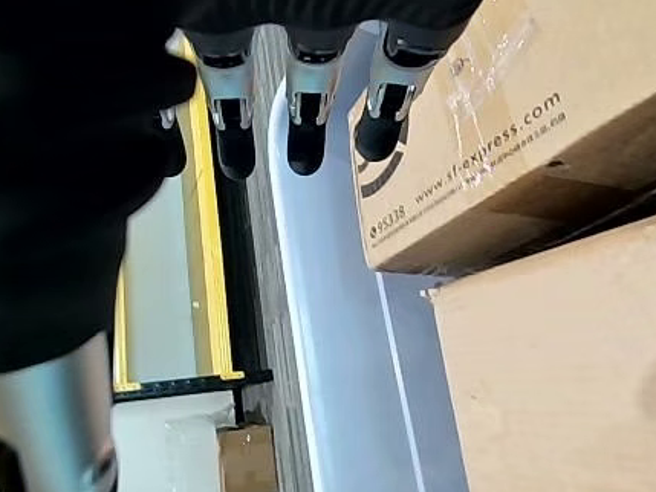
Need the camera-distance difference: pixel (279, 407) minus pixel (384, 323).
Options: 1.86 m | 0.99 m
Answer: 0.99 m
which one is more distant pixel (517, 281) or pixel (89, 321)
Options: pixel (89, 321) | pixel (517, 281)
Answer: pixel (517, 281)
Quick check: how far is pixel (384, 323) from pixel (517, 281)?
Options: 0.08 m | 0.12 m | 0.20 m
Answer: 0.12 m
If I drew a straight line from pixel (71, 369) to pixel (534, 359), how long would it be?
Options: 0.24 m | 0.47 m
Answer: 0.24 m
